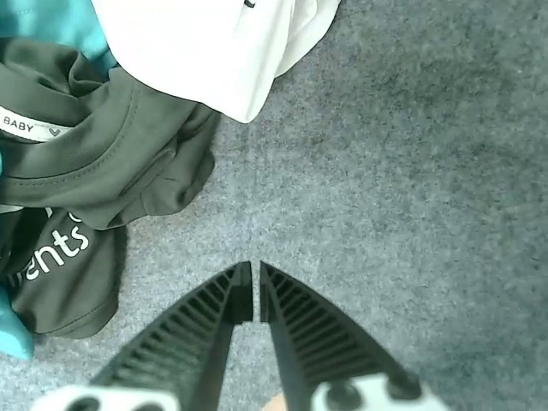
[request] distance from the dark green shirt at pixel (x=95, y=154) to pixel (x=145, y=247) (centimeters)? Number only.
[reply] 7.4
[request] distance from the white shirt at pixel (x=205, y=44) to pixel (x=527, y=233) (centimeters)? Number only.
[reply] 20.7
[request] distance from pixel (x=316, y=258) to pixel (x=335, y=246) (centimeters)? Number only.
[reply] 1.4
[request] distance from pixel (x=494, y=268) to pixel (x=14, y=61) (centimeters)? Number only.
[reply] 28.3
